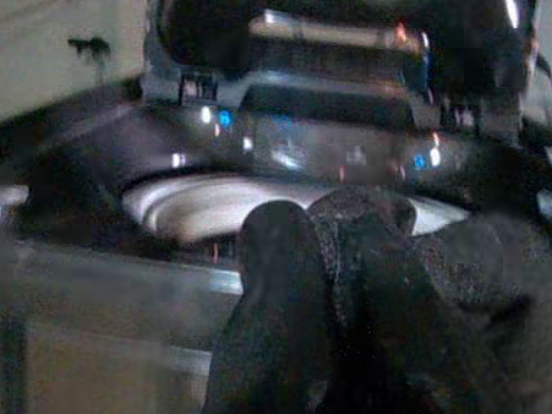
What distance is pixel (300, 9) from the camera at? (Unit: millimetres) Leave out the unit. 573
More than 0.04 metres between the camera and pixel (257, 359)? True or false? true
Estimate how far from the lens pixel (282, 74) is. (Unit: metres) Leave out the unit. 0.597
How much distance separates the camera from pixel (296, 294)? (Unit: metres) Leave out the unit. 0.069
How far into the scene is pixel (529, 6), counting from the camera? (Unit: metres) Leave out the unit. 0.555
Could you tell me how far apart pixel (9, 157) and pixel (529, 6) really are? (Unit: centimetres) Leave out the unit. 55.4
